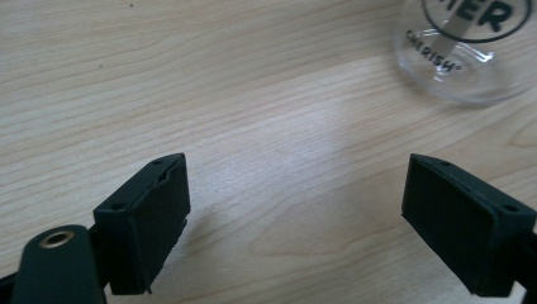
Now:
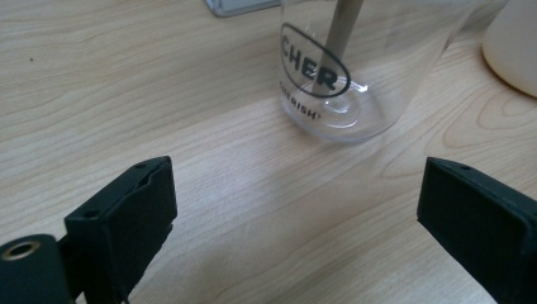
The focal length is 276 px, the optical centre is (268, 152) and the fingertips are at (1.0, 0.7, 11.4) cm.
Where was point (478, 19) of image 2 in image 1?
out of view
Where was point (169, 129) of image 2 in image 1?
[273, 79]
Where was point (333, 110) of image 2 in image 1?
[476, 62]
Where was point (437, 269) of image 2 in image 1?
out of view
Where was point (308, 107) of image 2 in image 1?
[446, 57]
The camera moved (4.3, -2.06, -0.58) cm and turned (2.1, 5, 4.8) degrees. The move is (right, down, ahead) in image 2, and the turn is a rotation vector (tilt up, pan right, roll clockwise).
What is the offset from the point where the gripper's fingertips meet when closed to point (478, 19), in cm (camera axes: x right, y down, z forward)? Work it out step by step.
Match in image 1: out of view, so can't triangulate
Depth by eye ≈ 22.4 cm
Right of the camera ≈ 17.2 cm
Down from the camera ≈ -10.9 cm
From the fingertips = (right, down, depth) - fingertips = (17.2, -10.9, 22.4) - (1.0, 0.7, 11.4) = (16.2, -11.6, 11.0) cm
Between the fingers? no
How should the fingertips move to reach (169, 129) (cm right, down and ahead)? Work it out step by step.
Match in image 1: (273, 79)
Lens distortion: small
Without the rotation = (273, 79) rotated by (-2.1, -5, -4.8) degrees = (243, 90)
Disparity in x = 243 - 169 = 74 px
Pixels from centre = 243 - 268 = -25 px
Depth = (focal length · move right - pixels from centre · move ahead) / disparity = (276 · 4.3 - (-25) · (-0.58)) / 74 = (1186.8 - 14.5) / 74 = 1172.3 / 74 = 15.8 cm
Right of the camera = (x - centre x) · depth / focal length = (169 - 268) · 15.8 / 276 = -5.7 cm
Down from the camera = (y - centre y) · depth / focal length = (129 - 152) · 15.8 / 276 = -1.3 cm
From the fingertips = (right, down, depth) - fingertips = (-5.7, -1.3, 15.8) - (1.0, 0.7, 11.4) = (-6.7, -2.0, 4.4) cm
Between the fingers? no
